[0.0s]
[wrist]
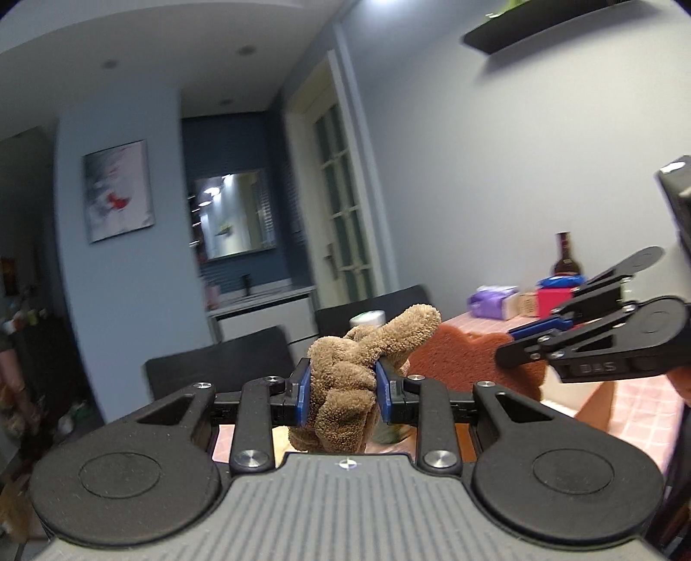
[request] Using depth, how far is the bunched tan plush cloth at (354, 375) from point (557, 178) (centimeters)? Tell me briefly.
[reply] approx 91.0cm
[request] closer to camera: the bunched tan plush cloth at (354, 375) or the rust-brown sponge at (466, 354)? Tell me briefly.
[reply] The bunched tan plush cloth is closer.
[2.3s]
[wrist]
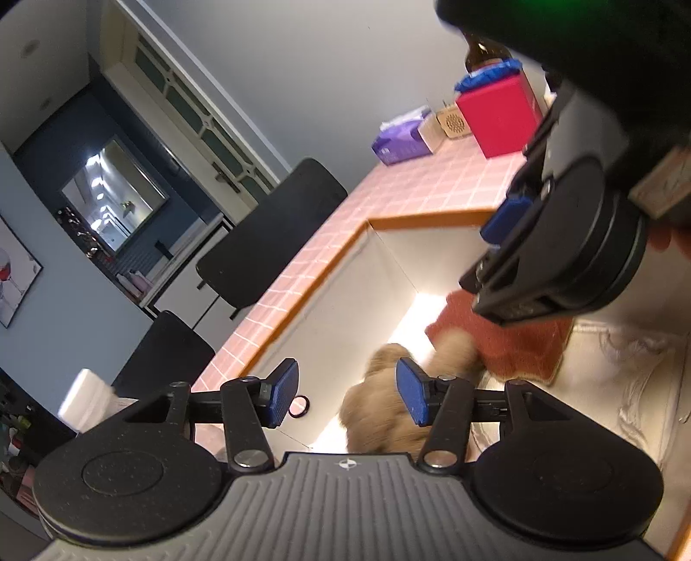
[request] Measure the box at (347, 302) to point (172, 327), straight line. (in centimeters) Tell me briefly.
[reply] It comes to 48.6cm.
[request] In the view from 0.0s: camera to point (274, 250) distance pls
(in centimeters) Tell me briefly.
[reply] The camera is 274.0cm from point (274, 250).
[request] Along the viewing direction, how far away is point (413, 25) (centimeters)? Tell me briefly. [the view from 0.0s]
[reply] It's about 97.1cm away.
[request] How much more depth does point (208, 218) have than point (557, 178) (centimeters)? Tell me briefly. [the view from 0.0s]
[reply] My estimate is 168.2cm.
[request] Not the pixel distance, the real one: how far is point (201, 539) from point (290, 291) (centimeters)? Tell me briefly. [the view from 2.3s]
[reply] Looks like 53.6cm.
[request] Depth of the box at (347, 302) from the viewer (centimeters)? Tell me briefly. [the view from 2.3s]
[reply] I'd say 30.4cm.
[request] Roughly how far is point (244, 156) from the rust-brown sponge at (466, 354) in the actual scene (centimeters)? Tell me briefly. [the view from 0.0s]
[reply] That's roughly 280.7cm.
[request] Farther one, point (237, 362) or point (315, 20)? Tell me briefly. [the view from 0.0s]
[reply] Point (315, 20) is deeper.
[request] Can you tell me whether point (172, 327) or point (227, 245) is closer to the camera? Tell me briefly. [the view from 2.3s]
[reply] Point (172, 327) is in front.
